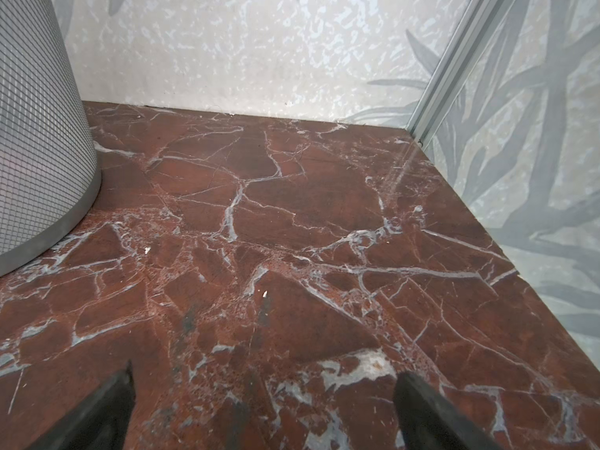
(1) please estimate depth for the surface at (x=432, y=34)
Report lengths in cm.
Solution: 41.9 centimetres.
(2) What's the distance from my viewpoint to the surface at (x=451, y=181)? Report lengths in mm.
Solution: 451 millimetres.
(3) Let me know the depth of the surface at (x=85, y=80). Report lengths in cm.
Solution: 34.6 centimetres.
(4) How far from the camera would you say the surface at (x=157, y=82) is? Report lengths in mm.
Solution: 369 millimetres.
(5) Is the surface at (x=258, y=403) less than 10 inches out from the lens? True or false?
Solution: True.
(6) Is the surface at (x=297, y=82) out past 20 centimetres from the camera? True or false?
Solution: True.
